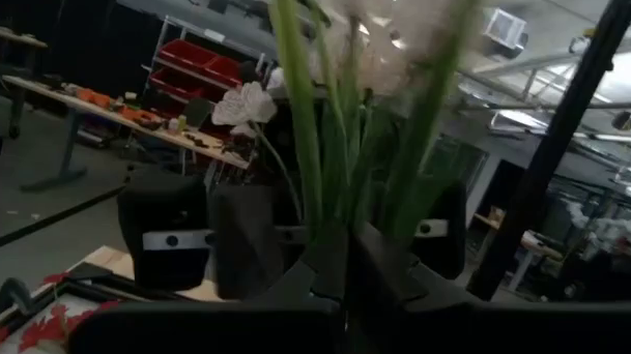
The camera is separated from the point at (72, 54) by 12.4 ft.
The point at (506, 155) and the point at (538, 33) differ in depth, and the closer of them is the point at (538, 33).
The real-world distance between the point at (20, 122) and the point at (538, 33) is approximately 19.4 ft.
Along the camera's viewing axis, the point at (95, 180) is 10.7 ft out.
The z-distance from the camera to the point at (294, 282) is 0.2 ft.
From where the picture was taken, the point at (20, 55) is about 10.8 ft away.
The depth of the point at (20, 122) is 12.3 ft.
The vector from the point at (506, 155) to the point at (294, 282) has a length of 18.4 ft.
